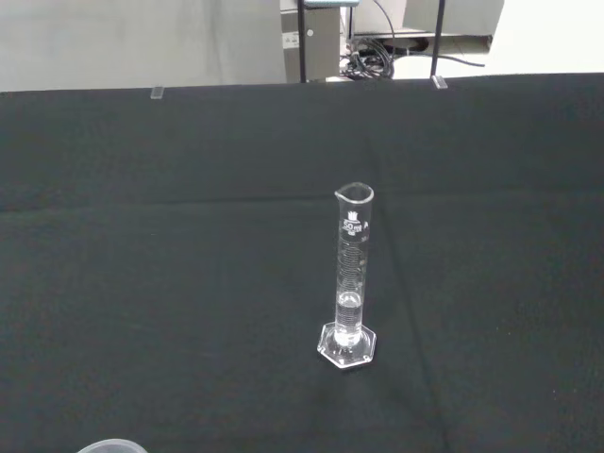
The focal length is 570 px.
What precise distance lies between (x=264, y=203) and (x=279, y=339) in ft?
0.76

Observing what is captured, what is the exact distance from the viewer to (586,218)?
0.75 meters

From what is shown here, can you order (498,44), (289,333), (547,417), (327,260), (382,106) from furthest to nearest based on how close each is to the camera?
1. (498,44)
2. (382,106)
3. (327,260)
4. (289,333)
5. (547,417)

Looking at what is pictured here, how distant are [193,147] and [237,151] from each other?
0.224ft

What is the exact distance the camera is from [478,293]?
65.3cm

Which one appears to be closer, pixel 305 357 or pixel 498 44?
pixel 305 357

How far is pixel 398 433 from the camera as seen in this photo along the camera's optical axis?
20.59 inches

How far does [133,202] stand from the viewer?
781 mm

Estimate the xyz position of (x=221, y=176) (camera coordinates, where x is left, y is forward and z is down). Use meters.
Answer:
(0.120, 0.827, -0.074)

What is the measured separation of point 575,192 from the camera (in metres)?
0.79

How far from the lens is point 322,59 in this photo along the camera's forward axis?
2.18 m

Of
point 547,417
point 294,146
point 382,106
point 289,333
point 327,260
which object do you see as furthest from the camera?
point 382,106

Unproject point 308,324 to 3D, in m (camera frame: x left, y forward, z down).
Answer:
(-0.004, 0.618, 0.104)

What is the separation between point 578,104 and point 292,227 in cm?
57.1

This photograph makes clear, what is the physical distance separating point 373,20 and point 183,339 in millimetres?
2333

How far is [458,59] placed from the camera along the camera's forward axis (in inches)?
100.36

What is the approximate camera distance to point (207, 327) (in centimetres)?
61.6

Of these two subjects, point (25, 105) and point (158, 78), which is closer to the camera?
point (25, 105)

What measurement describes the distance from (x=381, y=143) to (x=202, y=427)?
52.1 cm

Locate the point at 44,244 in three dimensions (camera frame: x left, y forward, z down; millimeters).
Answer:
(320, 716, 22)

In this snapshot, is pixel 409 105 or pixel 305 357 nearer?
pixel 305 357

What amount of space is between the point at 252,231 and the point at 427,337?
0.26 meters

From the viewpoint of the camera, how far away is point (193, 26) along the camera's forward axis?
1.72m
